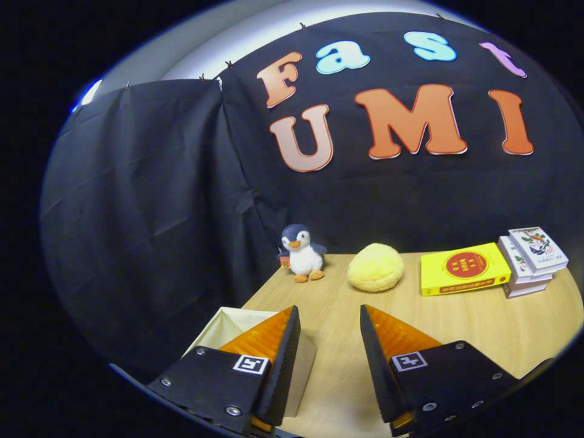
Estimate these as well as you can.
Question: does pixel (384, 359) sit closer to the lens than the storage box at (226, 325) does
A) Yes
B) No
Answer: A) Yes

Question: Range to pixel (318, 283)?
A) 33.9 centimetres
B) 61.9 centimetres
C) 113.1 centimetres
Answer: B) 61.9 centimetres

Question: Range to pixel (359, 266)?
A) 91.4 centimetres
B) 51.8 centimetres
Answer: B) 51.8 centimetres

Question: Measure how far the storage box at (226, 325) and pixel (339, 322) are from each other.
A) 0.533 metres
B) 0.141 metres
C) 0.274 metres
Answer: C) 0.274 metres

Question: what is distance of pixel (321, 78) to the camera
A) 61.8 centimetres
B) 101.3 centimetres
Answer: A) 61.8 centimetres

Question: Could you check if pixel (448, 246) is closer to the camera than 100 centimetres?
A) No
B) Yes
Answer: B) Yes

